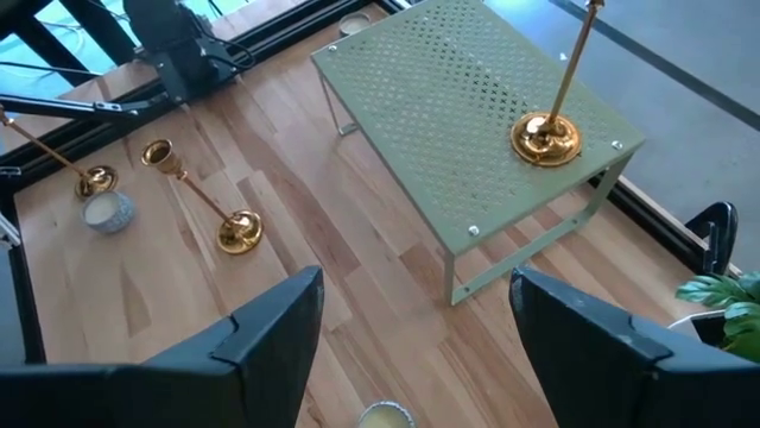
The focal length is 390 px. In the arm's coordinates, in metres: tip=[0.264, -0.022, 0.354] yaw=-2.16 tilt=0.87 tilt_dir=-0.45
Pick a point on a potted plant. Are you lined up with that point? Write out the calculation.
Potted plant: at (727, 327)
Where the gripper would land, going straight down: (451, 388)
Error right in the picture ~ 0.233 m
Error up in the picture ~ 0.034 m
Picture right, in the arm's axes = (cos(yaw), sin(yaw)) = (cos(-2.16), sin(-2.16)) = (-0.556, -0.831)
Picture up, in the arm's axes = (-sin(yaw), cos(yaw)) = (0.831, -0.556)
Move = error right * picture right + error up * picture up = 0.233 * (-0.556, -0.831) + 0.034 * (0.831, -0.556) = (-0.101, -0.213) m
Target = tip + move = (0.264, -0.022) + (-0.101, -0.213) = (0.163, -0.235) m
Distance to move = sqrt((-0.101)**2 + (-0.213)**2) = 0.236 m
Lined up (within 0.02 m)? 0.236 >= 0.02, so no
